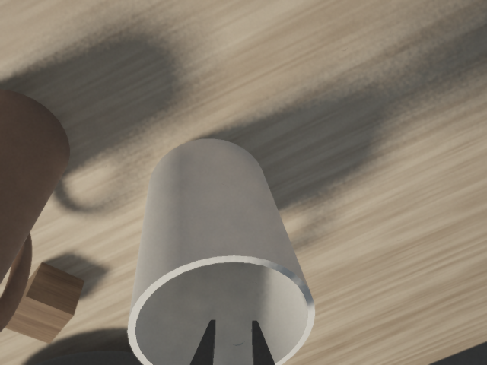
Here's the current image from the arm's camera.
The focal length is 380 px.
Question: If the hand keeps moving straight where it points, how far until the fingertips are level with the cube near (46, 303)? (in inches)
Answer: 2.8 inches.

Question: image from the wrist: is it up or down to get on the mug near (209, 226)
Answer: Up.

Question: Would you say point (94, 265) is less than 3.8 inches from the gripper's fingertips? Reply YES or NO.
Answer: NO.

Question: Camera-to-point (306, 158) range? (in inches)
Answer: 10.0 inches.

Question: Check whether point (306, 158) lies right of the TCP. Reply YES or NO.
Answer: YES.

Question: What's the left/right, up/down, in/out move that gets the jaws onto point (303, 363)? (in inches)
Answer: 2.4 inches to the right, 7.1 inches down, 5.7 inches forward.

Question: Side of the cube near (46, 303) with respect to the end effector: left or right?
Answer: Left.

